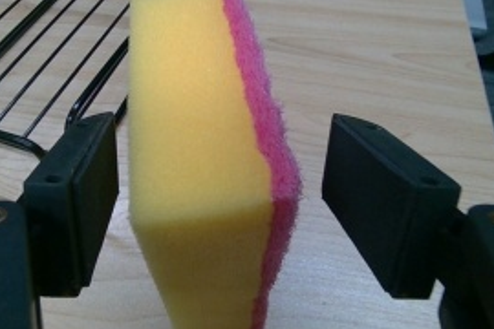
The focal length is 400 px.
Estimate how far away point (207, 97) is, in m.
0.080
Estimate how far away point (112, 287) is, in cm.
16.5
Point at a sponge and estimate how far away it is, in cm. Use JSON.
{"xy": [213, 167], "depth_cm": 7.0}
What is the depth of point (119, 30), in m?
0.275
